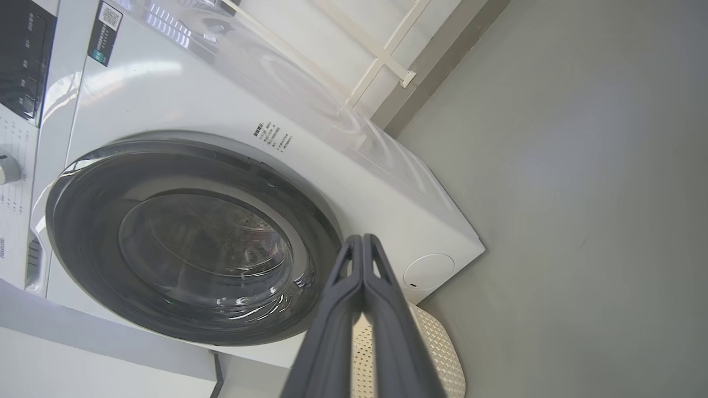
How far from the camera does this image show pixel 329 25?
915mm

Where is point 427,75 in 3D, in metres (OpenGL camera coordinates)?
(0.262, 0.443, -0.983)

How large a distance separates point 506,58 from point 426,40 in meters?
0.388

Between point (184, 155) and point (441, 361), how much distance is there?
1.507 ft

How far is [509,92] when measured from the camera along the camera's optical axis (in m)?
0.721

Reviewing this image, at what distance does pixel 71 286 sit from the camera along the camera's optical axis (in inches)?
17.87

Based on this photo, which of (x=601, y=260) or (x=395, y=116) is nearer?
(x=601, y=260)

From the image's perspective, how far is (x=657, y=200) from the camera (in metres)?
0.350

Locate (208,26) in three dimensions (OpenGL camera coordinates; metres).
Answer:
(-0.227, 0.263, -0.407)

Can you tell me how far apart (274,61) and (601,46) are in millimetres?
672

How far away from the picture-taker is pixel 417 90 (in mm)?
995

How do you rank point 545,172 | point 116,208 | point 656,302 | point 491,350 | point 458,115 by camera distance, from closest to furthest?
point 656,302
point 116,208
point 491,350
point 545,172
point 458,115

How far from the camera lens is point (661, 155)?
1.214 ft

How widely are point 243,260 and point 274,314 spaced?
4.76 inches

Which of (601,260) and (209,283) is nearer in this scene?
(601,260)

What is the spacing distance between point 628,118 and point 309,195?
535mm

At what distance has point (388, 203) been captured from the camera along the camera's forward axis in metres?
0.431

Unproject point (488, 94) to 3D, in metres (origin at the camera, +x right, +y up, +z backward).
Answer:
(0.386, 0.299, -0.785)

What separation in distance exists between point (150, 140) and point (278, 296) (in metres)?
0.338

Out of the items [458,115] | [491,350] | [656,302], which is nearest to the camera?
[656,302]

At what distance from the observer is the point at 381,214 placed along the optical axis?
0.441 m

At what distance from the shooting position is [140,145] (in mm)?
315
